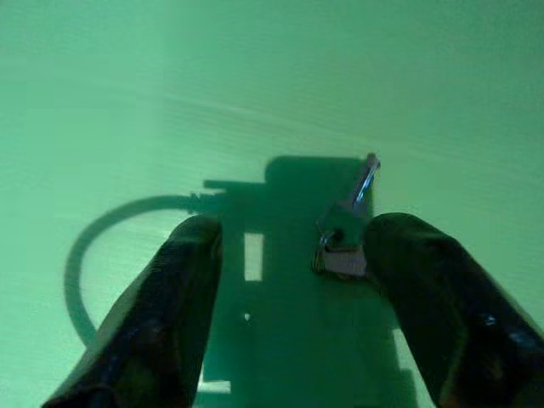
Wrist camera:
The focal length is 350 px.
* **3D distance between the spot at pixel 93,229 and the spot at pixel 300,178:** 0.08m
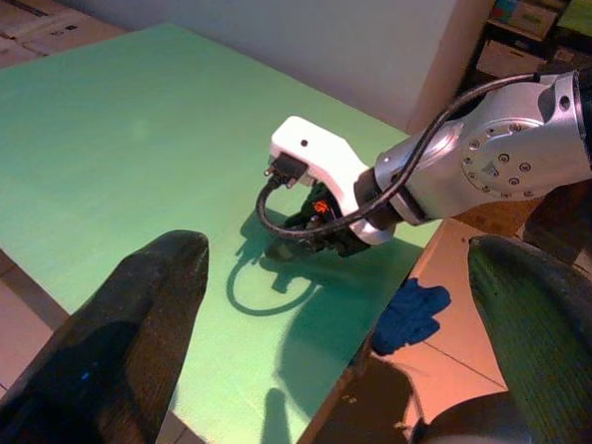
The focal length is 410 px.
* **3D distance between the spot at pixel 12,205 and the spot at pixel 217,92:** 0.30m
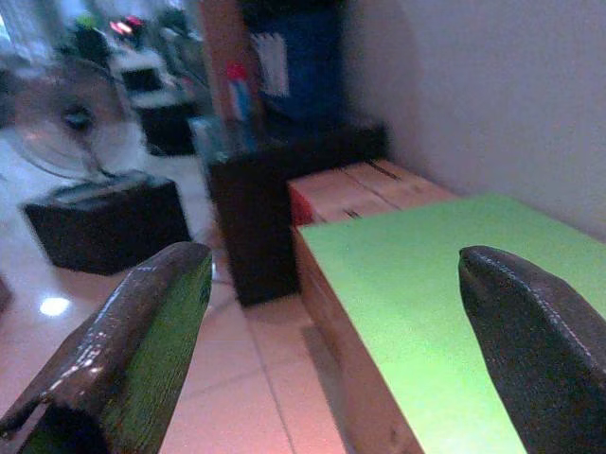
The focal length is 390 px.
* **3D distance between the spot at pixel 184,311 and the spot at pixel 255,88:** 1.21m
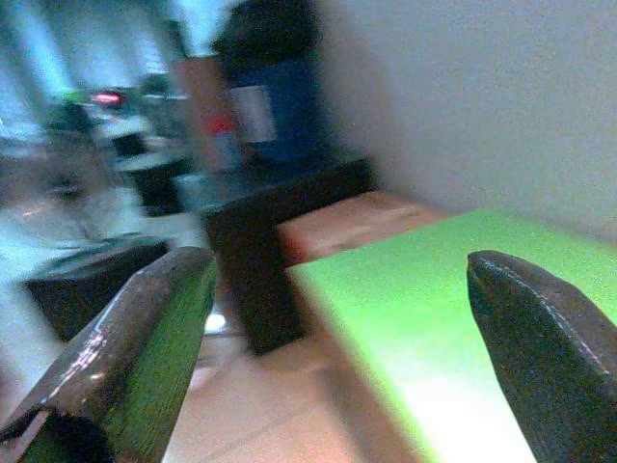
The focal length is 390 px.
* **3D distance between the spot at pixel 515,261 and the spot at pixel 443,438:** 0.34m
